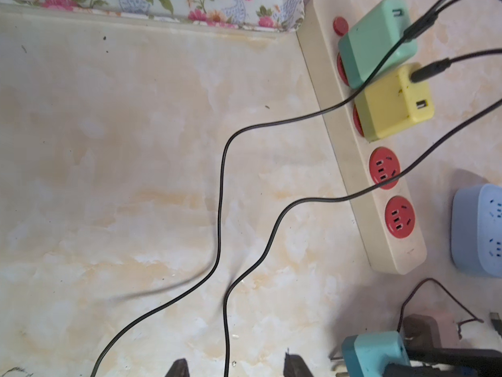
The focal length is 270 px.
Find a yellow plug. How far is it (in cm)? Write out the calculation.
Pixel: (394, 104)
Endpoints: (382, 77), (404, 128)
Apparent size = sqrt((404 - 382)^2 + (128 - 77)^2) = 56 px
Real size: about 4.0 cm
Depth = focal length * real size / apparent size = 270 * 4.0 / 56 = 19.3 cm
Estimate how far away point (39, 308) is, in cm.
17.0
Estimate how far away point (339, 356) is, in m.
0.25
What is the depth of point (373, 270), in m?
0.27
